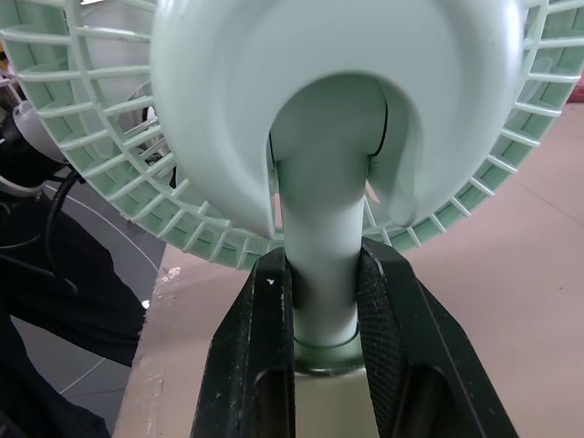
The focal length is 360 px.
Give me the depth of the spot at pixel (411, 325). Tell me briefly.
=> Estimated at 0.062 m.
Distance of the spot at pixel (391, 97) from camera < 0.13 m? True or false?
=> true
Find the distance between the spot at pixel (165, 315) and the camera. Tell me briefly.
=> I'd say 0.317 m.
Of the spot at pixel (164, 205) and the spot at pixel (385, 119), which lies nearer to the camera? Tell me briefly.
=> The spot at pixel (385, 119) is nearer the lens.
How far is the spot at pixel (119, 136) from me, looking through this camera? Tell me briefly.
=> Roughly 0.086 m from the viewpoint.
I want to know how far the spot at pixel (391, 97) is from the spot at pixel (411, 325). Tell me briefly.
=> Around 0.038 m, point to point.
